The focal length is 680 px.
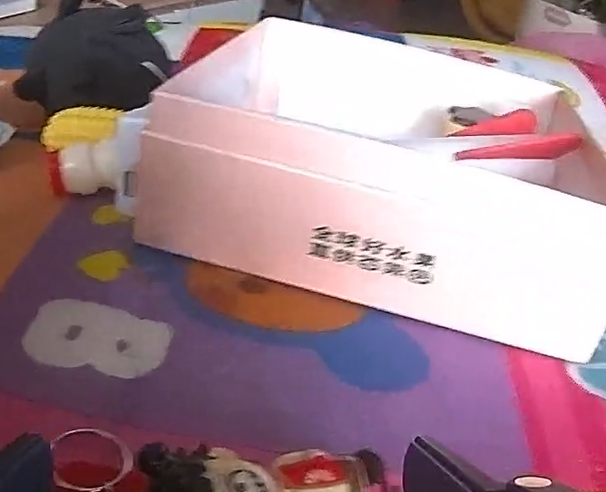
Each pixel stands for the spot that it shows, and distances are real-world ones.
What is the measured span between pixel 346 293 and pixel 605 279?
104mm

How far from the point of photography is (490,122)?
366 millimetres

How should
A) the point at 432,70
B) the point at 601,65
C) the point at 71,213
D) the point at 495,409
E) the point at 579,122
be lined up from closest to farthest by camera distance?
1. the point at 495,409
2. the point at 71,213
3. the point at 579,122
4. the point at 432,70
5. the point at 601,65

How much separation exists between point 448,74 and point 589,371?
216mm

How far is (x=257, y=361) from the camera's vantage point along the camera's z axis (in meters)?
0.233

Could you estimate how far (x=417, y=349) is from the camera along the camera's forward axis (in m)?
0.256

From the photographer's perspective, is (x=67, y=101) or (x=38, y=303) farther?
(x=67, y=101)

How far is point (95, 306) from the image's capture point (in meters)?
0.241

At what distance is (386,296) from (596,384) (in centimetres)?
9.6

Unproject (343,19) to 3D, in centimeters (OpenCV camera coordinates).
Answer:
(21.2, -110.0, 317.1)

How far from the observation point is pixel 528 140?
333 mm

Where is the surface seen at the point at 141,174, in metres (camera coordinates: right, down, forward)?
(-0.064, -0.029, 0.264)

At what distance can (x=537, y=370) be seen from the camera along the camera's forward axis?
25.8cm

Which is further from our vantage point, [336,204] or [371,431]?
[336,204]

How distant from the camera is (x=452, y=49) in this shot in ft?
2.208

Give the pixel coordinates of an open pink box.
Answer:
(389, 196)

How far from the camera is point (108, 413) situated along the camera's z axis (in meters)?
0.198

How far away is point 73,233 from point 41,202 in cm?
3.3
